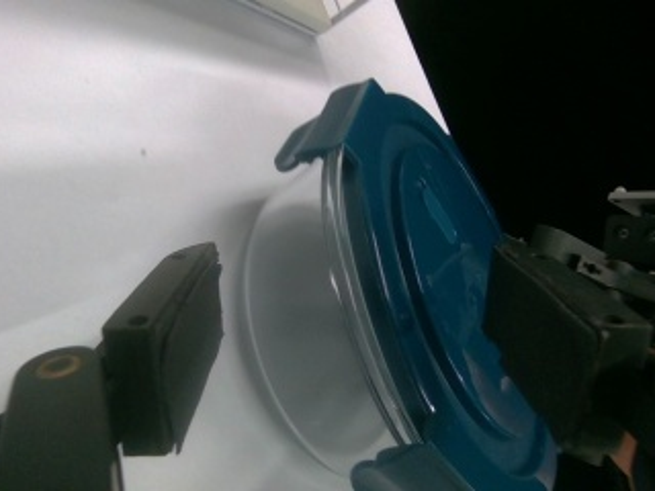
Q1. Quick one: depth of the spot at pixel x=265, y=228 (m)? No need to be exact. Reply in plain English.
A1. The spot at pixel x=265, y=228 appears at a camera distance of 0.18 metres.

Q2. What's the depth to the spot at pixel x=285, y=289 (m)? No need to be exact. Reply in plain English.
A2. The photo places the spot at pixel x=285, y=289 at a depth of 0.17 metres.

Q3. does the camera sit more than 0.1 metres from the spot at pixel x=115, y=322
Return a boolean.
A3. False

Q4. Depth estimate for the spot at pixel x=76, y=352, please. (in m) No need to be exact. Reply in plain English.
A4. The estimated depth of the spot at pixel x=76, y=352 from the camera is 0.06 metres.

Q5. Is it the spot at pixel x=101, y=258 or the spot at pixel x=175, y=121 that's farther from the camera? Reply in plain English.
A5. Checking the spot at pixel x=101, y=258 against the spot at pixel x=175, y=121, the farther from the camera turns out to be the spot at pixel x=175, y=121.

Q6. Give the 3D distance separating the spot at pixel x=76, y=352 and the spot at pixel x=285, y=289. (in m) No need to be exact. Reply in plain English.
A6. The real-world distance between the spot at pixel x=76, y=352 and the spot at pixel x=285, y=289 is approximately 0.11 metres.

